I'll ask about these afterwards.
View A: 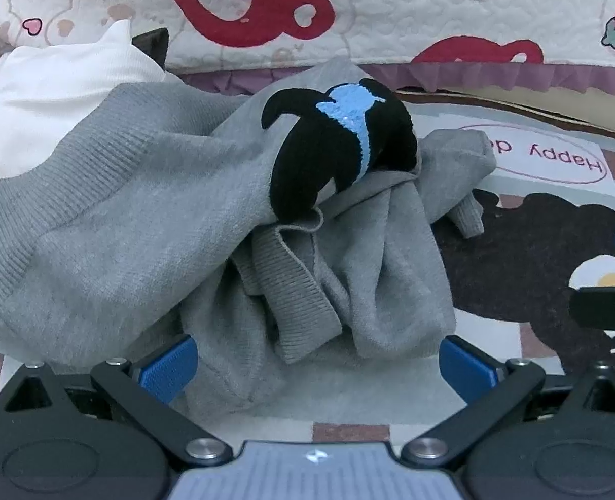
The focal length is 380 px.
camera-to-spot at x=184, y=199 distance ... 24.6 cm
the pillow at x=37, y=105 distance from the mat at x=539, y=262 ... 58.2 cm
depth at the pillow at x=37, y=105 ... 31.7 cm
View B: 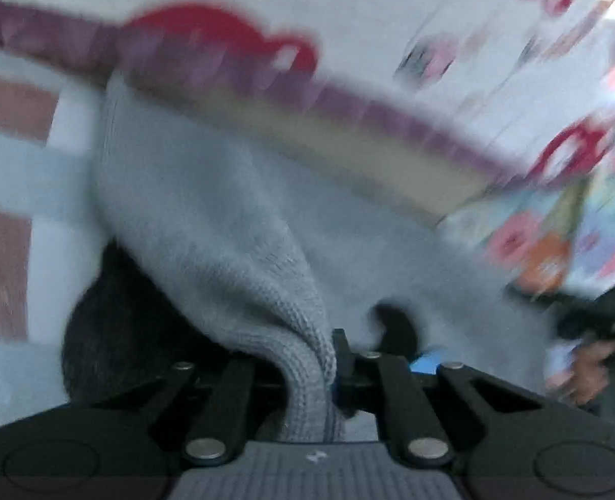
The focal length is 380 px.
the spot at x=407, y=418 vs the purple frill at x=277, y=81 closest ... The spot at x=407, y=418
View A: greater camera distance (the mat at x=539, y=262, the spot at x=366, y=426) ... The mat at x=539, y=262
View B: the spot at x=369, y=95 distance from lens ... 41.3 cm
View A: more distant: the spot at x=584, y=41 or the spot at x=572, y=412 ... The spot at x=584, y=41
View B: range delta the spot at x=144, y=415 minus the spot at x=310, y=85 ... -31.0 cm
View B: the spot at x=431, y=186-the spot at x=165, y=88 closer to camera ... The spot at x=165, y=88
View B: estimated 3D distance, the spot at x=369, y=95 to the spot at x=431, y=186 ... 26.0 cm
